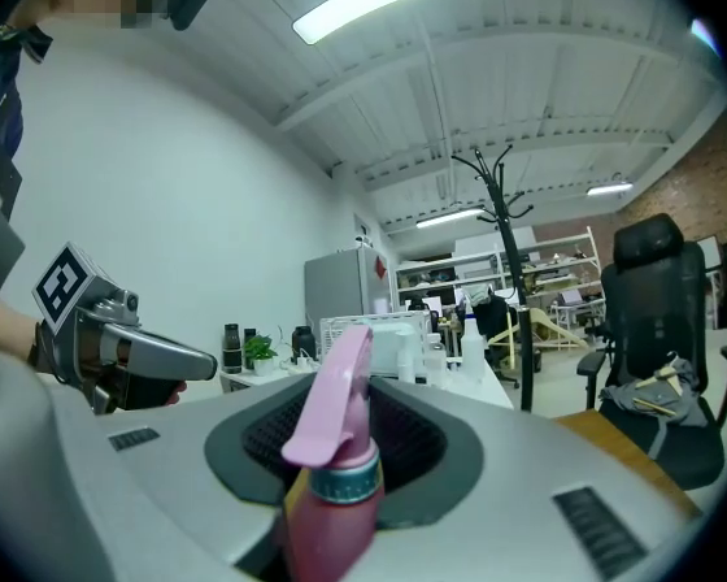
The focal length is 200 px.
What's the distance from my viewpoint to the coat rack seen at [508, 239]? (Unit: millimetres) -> 712 mm
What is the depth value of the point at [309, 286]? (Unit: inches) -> 60.1 in
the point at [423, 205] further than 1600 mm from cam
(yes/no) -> yes
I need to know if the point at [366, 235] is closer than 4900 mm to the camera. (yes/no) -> yes
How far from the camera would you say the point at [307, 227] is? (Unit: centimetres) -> 167.0 cm
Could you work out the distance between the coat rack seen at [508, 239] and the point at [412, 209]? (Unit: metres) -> 3.145 m
